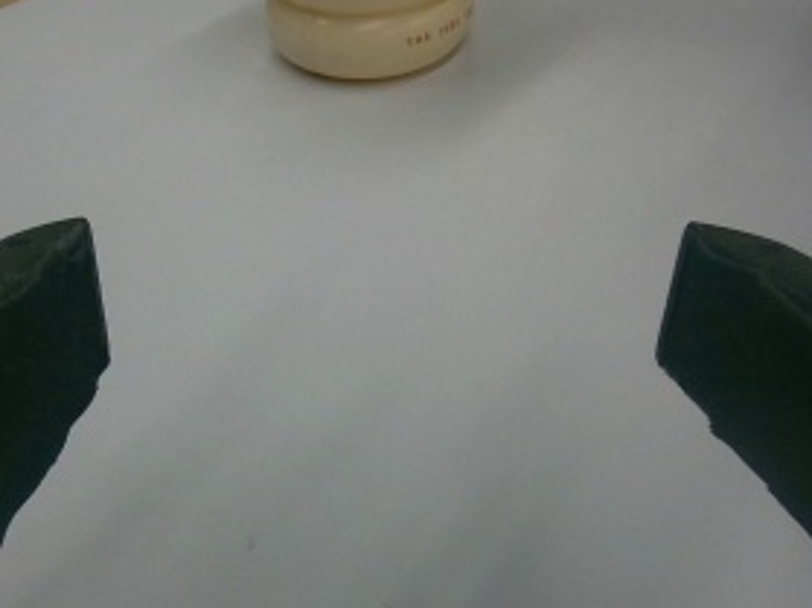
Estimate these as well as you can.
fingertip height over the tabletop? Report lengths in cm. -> The tool tip's height over the tabletop is 7.4 centimeters.
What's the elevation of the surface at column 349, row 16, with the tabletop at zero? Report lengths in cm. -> Measured up from the tabletop, the surface at column 349, row 16 is at 3.5 centimeters.
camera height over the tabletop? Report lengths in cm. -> The lens's height over the tabletop is 15.7 centimeters.
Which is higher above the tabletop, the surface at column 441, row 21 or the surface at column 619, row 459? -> Of the surface at column 441, row 21 and the surface at column 619, row 459, the surface at column 441, row 21 is higher.
